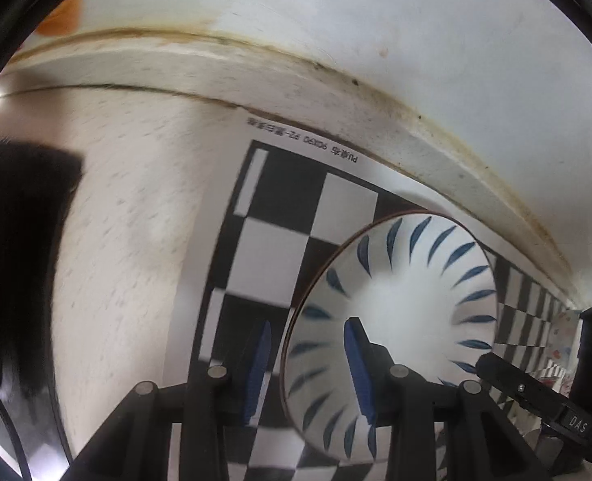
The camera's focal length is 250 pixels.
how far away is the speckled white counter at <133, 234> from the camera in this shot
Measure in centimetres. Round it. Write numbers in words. fifteen centimetres
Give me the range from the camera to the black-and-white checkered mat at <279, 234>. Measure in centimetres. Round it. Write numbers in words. seventeen centimetres
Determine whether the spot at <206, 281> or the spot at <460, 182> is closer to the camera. the spot at <206, 281>
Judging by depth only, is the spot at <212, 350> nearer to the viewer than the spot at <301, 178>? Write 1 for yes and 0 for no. 1
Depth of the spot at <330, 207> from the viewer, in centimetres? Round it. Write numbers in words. eighteen centimetres
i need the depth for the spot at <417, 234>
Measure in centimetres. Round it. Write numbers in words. nineteen centimetres
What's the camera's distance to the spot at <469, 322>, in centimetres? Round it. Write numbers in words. twenty centimetres
